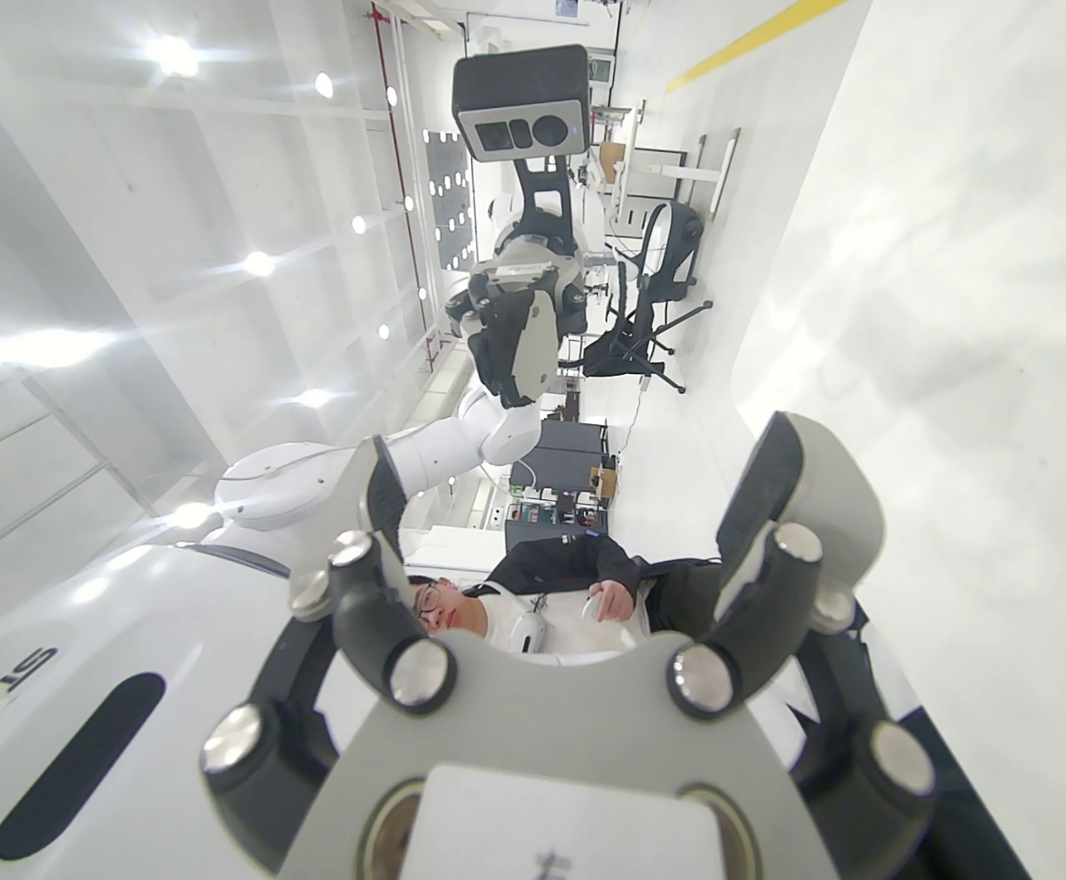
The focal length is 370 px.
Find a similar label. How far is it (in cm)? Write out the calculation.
Position in the image: (567, 826)
Endpoints: (414, 822), (717, 822)
Apparent size = 717 - 414 = 303 px
True size ≈ 3.8 cm
Distance from the camera = focal length * true size / apparent size = 370 * 3.8 / 303 = 4.6 cm
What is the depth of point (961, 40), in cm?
24.8
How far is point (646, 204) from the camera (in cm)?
319.8
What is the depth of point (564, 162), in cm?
23.5
